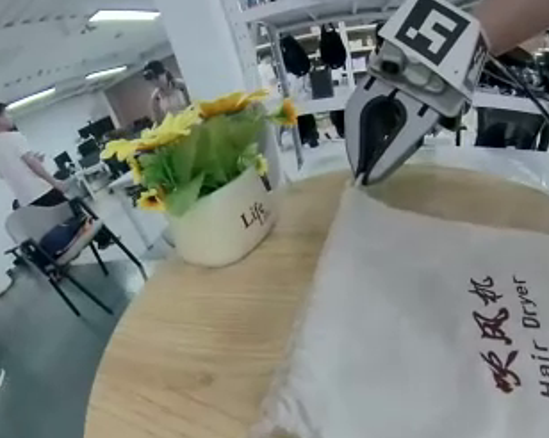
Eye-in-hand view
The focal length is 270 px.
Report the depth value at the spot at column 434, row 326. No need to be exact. approximately 17 centimetres
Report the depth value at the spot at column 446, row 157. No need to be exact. approximately 150 centimetres
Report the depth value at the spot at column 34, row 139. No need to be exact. approximately 454 centimetres
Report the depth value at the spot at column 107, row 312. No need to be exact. approximately 145 centimetres
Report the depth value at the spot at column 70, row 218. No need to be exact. approximately 156 centimetres
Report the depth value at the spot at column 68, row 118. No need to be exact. approximately 512 centimetres
